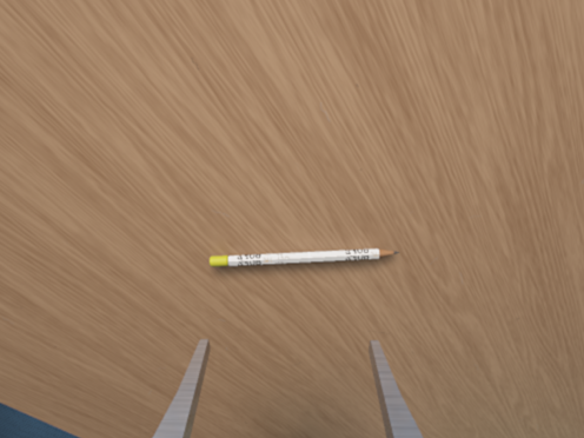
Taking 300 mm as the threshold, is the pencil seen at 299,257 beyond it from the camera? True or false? False
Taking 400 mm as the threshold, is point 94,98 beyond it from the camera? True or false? False
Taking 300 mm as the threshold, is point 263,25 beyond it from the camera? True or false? False
